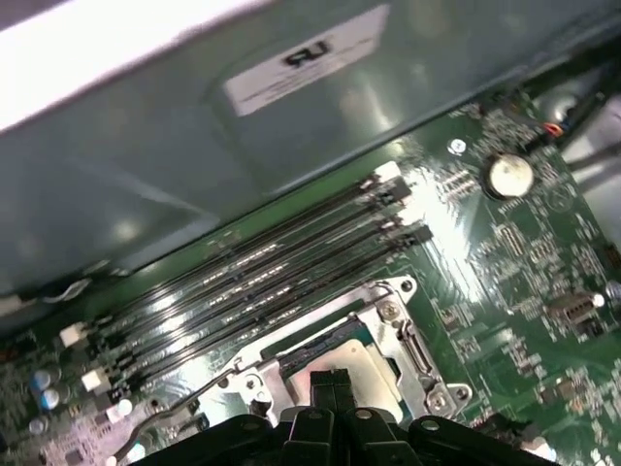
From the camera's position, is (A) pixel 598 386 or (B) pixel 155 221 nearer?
(B) pixel 155 221

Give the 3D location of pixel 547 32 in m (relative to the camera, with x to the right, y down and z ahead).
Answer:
(0.086, -0.074, 0.137)

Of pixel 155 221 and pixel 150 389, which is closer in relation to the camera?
pixel 155 221

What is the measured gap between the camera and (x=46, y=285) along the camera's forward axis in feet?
0.46

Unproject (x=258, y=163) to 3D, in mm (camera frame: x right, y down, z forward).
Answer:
(-15, -22, 116)

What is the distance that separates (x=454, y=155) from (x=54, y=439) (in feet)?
0.73

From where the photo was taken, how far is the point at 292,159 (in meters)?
0.13

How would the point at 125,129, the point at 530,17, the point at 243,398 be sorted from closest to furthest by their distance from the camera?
the point at 125,129, the point at 530,17, the point at 243,398

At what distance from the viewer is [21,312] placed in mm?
144

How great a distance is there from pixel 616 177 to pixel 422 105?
12.6 cm

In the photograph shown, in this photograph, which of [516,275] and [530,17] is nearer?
[530,17]

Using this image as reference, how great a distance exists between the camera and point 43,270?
0.12 metres

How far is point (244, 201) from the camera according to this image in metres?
0.16

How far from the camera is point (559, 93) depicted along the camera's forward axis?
200mm

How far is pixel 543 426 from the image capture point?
0.581ft

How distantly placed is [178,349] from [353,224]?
0.10 meters

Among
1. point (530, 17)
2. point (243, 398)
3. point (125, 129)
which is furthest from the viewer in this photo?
point (243, 398)

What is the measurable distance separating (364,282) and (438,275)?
1.37 inches

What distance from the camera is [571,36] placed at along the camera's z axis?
0.16 m

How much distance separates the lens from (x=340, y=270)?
0.18m

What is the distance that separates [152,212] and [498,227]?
5.94 inches

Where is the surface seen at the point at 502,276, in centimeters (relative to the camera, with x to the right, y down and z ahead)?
(9.1, 1.8, 18.0)

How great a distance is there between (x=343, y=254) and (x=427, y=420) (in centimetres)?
8.2
